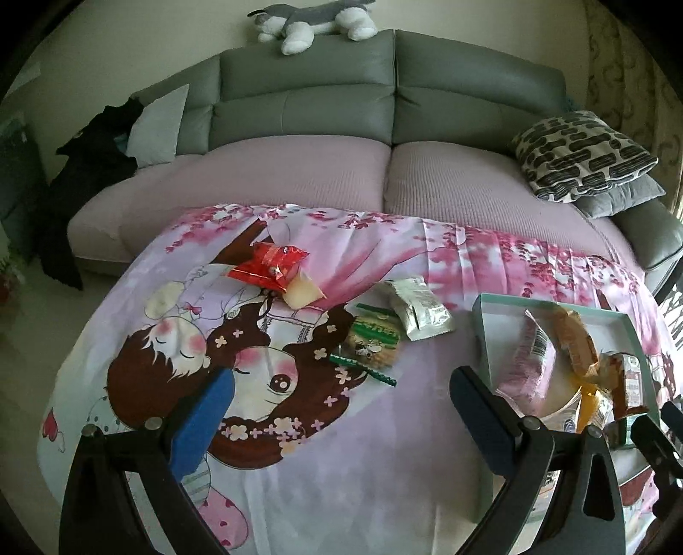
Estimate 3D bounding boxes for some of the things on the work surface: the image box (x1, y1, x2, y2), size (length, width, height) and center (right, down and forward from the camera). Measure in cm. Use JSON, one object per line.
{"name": "green snack packet", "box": [328, 304, 402, 386], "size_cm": [6.5, 6.0, 1.8], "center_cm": [3.0, 6.0, 24.3]}
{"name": "silver snack packet", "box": [385, 276, 455, 341], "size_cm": [6.8, 5.6, 2.8], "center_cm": [7.9, 3.1, 26.2]}
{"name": "red snack packet", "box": [227, 242, 309, 293], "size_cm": [7.0, 6.3, 5.1], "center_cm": [-8.3, -1.2, 29.4]}
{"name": "beige snack piece", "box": [283, 269, 325, 310], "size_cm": [4.3, 2.1, 3.2], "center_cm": [-4.1, 1.5, 27.9]}

